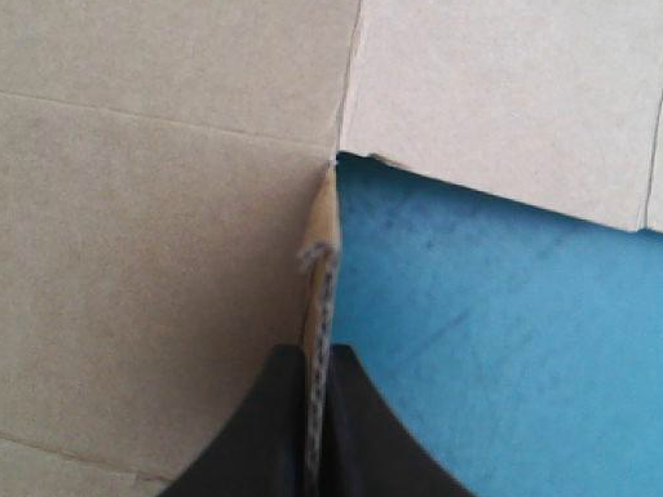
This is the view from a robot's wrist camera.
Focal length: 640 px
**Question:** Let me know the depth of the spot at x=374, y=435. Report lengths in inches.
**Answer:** 3.5

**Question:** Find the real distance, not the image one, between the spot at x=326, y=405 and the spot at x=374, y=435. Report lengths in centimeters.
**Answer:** 1.2

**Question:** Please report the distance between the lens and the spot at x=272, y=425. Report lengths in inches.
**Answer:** 3.5

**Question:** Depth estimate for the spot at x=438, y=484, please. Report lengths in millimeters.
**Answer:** 77

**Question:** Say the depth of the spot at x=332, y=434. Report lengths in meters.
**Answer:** 0.092

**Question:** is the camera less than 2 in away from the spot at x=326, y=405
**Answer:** no

